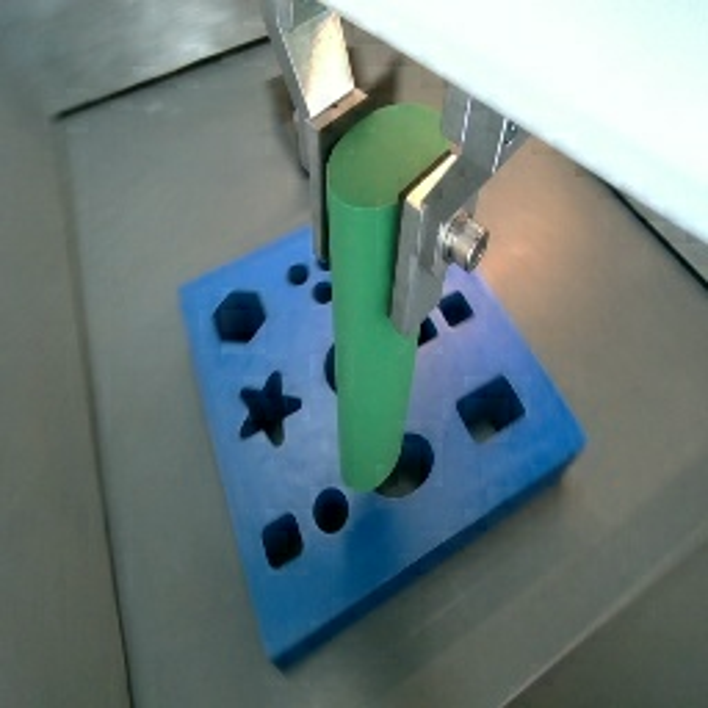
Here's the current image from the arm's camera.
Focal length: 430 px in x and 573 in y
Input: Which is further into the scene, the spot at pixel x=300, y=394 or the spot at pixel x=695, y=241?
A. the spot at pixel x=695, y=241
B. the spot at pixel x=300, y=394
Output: A
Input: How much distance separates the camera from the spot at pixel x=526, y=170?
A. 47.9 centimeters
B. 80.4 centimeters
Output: A
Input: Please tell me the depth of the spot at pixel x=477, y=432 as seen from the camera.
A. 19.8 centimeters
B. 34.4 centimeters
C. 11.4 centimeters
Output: B
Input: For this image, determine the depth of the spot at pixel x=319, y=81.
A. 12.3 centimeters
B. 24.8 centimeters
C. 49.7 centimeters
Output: A
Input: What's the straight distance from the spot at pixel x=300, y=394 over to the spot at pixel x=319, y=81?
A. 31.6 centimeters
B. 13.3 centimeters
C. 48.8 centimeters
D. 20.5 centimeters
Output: D
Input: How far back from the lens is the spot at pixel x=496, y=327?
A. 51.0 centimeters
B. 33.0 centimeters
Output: B
